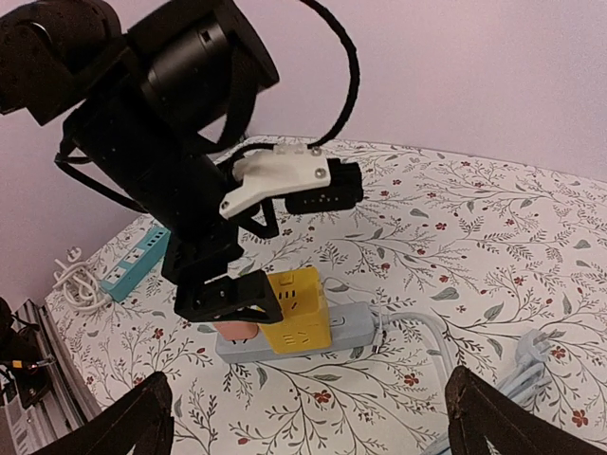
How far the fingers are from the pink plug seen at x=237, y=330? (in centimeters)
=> 24.6 centimeters away.
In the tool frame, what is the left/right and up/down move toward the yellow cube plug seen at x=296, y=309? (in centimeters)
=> Go 0.8 centimeters to the left and 9.6 centimeters down.
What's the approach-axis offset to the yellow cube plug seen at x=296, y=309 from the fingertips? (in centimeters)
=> Roughly 15.9 centimeters.
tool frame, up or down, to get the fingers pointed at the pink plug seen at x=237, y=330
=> In the gripper frame, the vertical direction toward the pink plug seen at x=237, y=330 is down.
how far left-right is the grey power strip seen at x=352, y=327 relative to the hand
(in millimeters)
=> Should be 48 millimeters to the right.
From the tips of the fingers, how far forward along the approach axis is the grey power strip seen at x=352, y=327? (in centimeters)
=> About 18.1 centimeters along the axis.
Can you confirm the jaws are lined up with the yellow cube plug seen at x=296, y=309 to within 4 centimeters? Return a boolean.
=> False
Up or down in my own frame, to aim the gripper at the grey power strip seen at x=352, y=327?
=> Move down.
